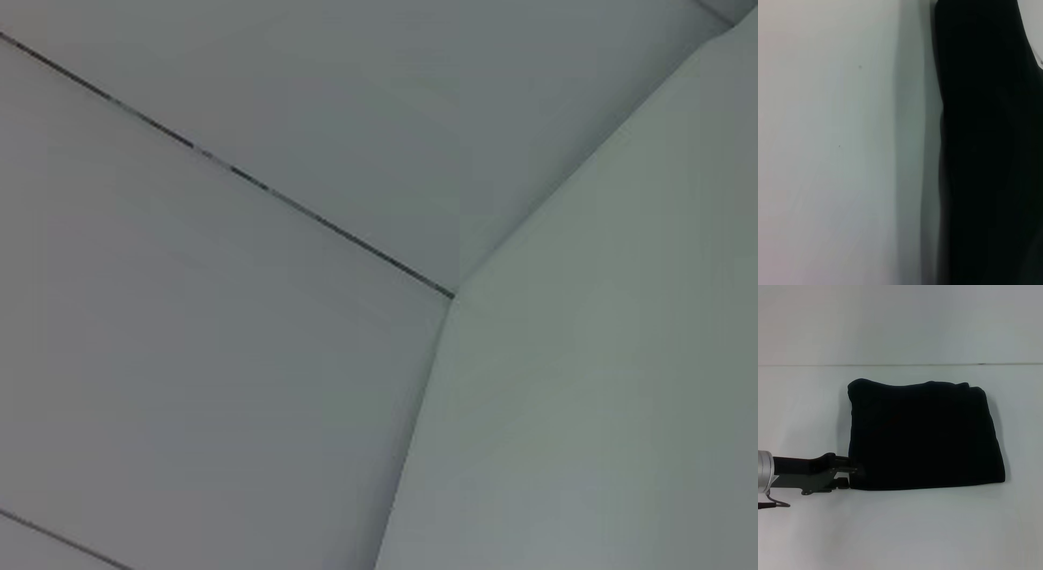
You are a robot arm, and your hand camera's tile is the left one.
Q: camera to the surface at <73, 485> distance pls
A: 112 cm or so.
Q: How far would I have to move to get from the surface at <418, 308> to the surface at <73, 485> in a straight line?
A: Roughly 41 cm in a straight line.
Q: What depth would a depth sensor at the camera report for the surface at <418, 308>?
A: That's 136 cm.
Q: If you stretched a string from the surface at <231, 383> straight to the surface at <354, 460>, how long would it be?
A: I'd say 14 cm.
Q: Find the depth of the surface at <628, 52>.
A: Roughly 115 cm from the viewpoint.
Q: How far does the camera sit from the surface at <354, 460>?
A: I'd say 125 cm.
